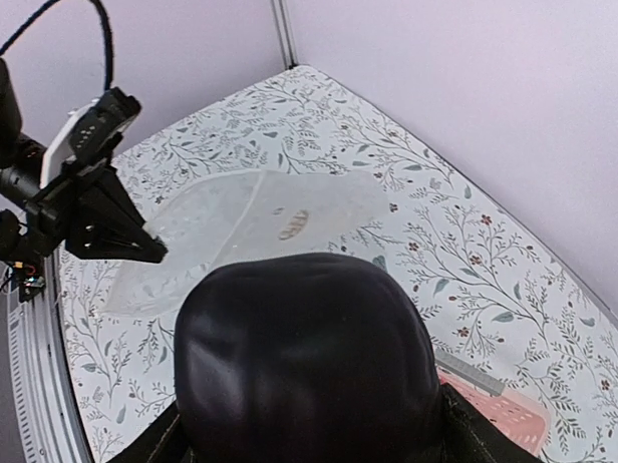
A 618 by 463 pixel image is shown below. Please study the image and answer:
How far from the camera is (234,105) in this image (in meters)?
0.739

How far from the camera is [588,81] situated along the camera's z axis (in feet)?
0.846

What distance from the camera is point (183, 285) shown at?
47.8 cm

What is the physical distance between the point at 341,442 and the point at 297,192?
1.637 feet

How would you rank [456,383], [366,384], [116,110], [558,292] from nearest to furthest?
[366,384] < [116,110] < [456,383] < [558,292]

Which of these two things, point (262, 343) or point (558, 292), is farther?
point (558, 292)

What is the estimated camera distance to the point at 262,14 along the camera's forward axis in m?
0.726

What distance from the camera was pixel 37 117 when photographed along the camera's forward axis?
1.872 ft

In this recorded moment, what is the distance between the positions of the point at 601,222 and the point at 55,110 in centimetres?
101.5

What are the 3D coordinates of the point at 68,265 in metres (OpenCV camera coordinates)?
(-0.458, 0.064, 0.539)

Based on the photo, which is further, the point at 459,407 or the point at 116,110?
the point at 116,110

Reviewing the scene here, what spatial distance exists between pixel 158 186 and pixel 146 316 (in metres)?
0.271

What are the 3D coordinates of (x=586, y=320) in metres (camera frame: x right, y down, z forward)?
(0.377, 0.122, 0.348)

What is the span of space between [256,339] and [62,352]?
56.8 centimetres

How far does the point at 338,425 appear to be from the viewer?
0.063 metres

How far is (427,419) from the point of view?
2.79 inches

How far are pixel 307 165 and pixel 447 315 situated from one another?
0.337 meters

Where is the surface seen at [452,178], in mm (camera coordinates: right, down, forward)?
(234, -86, 519)

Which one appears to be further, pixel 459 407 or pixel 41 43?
pixel 41 43

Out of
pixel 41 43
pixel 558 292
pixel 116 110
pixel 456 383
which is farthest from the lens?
pixel 41 43

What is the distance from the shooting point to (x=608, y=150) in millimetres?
275

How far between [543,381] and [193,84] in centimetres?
90.4

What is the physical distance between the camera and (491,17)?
0.323 m
